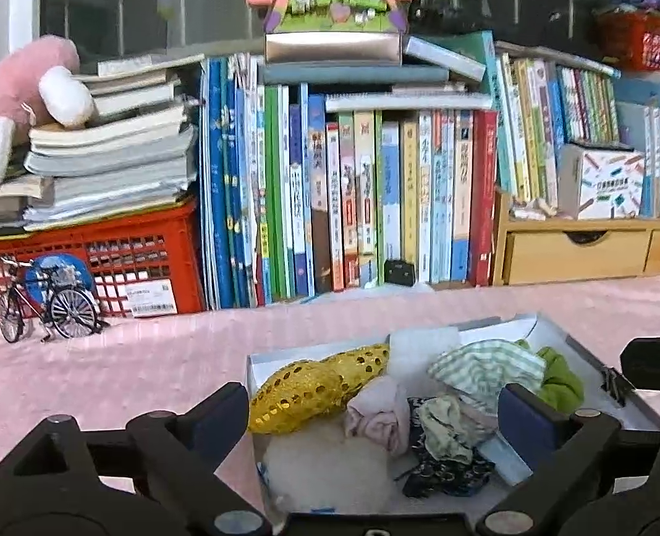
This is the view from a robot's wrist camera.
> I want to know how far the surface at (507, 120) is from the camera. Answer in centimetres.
approximately 56.3 cm
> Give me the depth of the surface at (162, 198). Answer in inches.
approximately 17.8 in
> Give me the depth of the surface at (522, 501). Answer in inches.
approximately 2.4 in
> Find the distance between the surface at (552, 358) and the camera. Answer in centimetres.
approximately 33.8 cm
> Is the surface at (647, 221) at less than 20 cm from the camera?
no
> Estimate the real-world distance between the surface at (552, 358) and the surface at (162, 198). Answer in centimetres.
approximately 39.8 cm
